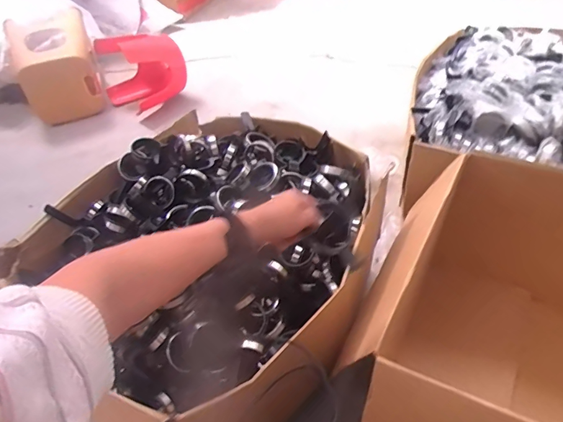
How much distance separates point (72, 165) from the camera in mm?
1566

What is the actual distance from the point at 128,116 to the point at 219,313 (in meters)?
1.19

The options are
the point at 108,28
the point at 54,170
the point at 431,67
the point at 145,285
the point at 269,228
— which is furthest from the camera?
the point at 108,28

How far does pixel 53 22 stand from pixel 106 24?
16.70 inches

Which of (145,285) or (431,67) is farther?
(431,67)

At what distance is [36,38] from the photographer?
1.71 meters

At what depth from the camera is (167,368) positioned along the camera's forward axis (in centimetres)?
72.8

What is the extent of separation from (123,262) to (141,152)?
609 millimetres

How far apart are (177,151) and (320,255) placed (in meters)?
0.41

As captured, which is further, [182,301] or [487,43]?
[487,43]

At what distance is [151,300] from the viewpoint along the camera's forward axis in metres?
0.41

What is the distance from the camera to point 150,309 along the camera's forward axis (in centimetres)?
40.7

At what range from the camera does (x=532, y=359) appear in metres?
0.95

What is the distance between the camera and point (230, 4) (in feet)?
8.20

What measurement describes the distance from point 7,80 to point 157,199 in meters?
1.34

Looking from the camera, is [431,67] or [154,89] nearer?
[431,67]

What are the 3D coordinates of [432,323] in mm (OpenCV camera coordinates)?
(374, 278, 1041)

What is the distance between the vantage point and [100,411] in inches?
19.16

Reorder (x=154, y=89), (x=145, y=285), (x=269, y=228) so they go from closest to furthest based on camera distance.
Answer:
(x=145, y=285)
(x=269, y=228)
(x=154, y=89)

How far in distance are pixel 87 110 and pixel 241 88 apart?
29.84 inches

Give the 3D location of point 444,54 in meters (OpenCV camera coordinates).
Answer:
(0.458, -0.441, 1.184)

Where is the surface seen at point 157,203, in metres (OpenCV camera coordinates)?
(-0.282, -0.017, 0.935)

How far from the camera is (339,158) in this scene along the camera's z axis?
3.046 feet
